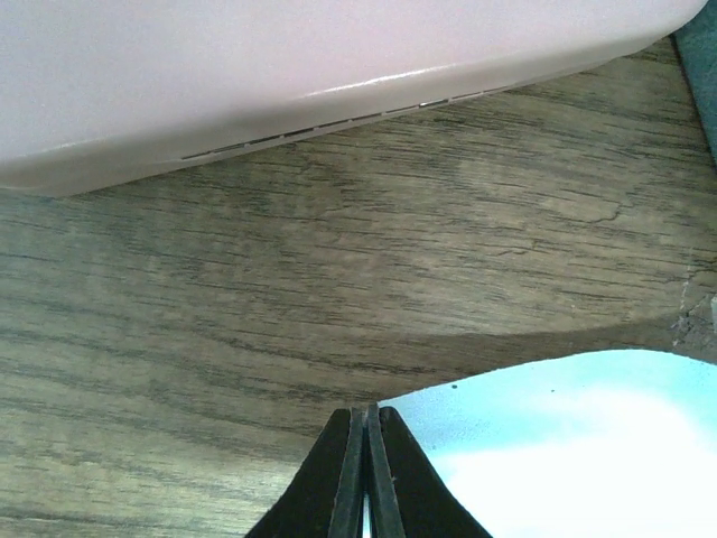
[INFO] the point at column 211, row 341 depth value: 0.113m
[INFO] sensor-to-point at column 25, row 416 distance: 0.109m
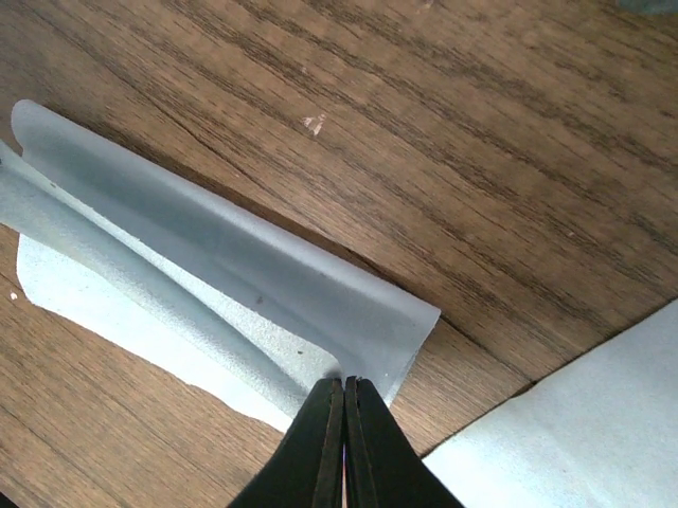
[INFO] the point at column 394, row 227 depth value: 0.108m
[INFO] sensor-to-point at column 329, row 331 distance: 0.116m
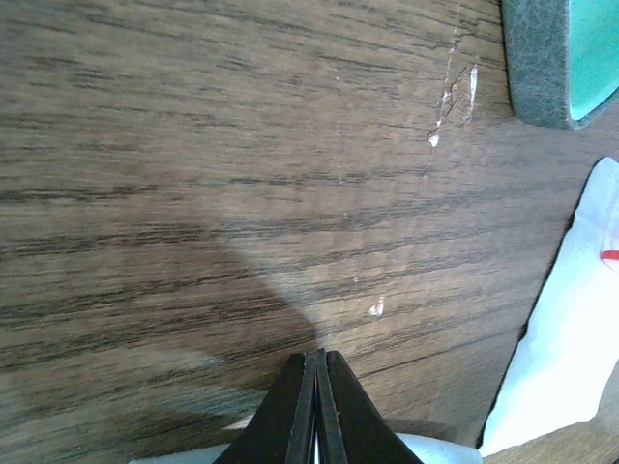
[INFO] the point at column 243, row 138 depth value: 0.071m
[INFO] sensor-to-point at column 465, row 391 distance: 0.147m
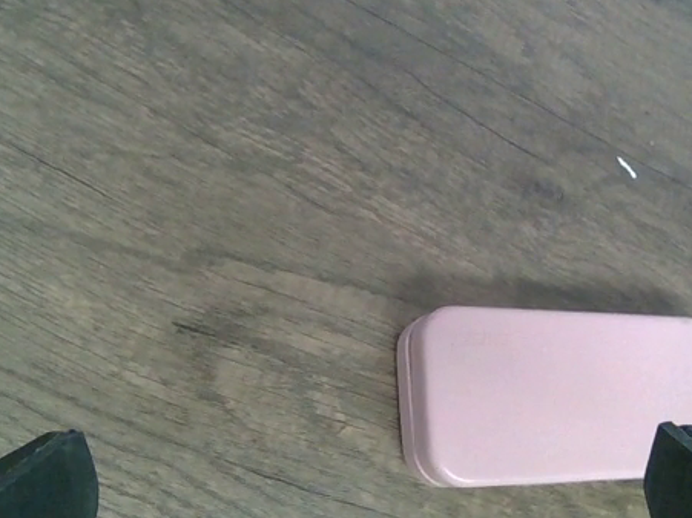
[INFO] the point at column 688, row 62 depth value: 0.375m
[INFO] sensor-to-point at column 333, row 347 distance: 0.253m
